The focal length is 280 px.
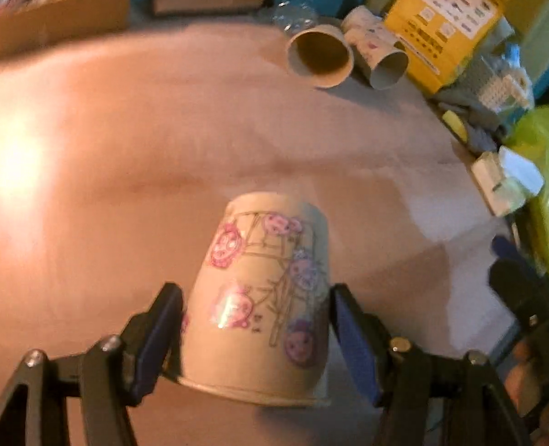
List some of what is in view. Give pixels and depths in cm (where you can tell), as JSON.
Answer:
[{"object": "table", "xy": [71, 179], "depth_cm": 16.5}, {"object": "yellow carton", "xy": [446, 10]}, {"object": "paper cup", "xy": [269, 303], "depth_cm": 8.8}]

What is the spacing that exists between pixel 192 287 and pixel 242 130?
140mm

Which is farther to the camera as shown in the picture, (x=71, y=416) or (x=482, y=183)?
(x=482, y=183)

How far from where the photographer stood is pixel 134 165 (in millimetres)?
187

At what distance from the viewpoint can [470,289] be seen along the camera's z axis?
0.844 ft

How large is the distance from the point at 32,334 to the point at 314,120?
0.30m

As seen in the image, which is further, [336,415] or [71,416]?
[336,415]

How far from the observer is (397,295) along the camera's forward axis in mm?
219

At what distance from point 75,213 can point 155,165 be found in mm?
70

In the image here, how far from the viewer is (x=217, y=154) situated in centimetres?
21.6

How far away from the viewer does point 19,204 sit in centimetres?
14.1

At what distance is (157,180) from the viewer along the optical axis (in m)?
0.19

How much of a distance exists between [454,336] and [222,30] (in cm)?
44.4

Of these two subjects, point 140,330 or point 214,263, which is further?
point 214,263

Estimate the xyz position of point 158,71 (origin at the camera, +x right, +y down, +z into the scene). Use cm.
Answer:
(-11.3, -15.1, 23.3)

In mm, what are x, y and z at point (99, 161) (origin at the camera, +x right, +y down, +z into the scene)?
(-131, -46, 178)

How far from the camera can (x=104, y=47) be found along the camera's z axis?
225 millimetres

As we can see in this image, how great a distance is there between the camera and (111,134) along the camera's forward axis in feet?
0.62
